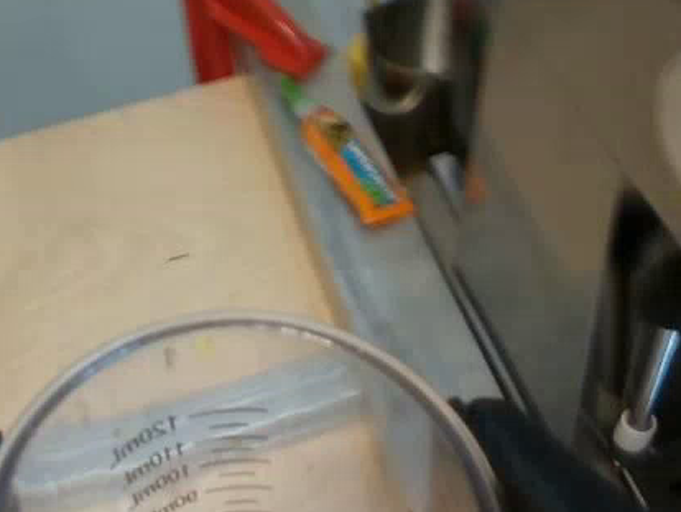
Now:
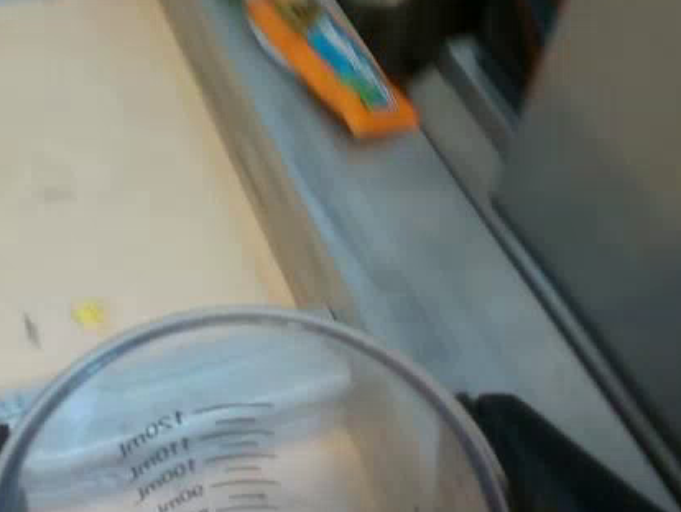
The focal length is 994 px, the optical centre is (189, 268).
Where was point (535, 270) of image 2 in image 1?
[478, 323]
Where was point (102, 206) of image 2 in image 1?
[209, 266]
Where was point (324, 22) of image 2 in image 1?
[351, 140]
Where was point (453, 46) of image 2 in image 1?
[436, 161]
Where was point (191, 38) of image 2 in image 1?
[270, 137]
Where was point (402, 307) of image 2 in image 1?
[389, 349]
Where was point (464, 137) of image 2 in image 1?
[443, 226]
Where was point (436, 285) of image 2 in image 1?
[413, 334]
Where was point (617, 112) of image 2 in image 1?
[502, 239]
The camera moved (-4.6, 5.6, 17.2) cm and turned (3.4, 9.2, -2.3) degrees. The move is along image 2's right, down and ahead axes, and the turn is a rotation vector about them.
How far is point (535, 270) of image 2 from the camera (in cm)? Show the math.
Same point in image 1: (478, 323)
Lens distortion: small
Without the rotation = (478, 323) rotated by (-3.4, -9.2, 2.3) degrees = (309, 388)
Shift in x = 309 - 535 = -226 px
Pixels from centre = 309 - 189 = 120 px
Depth = (focal length * move right - pixels from centre * move ahead) / shift = (994 * (-4.6) - 120 * 17.2) / (-226) = (-4572.4 - 2064) / (-226) = -6636.4 / (-226) = 29.4 cm
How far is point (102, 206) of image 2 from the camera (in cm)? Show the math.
Same point in image 1: (209, 266)
Lens distortion: small
Without the rotation = (209, 266) rotated by (-3.4, -9.2, 2.3) degrees = (47, 323)
Shift in y = 323 - 206 = 117 px
Pixels from centre = 323 - 268 = 55 px
Depth = (focal length * move down - pixels from centre * move ahead) / shift = (994 * 5.6 - 55 * 17.2) / 117 = (5566.4 - 946) / 117 = 4620.4 / 117 = 39.5 cm
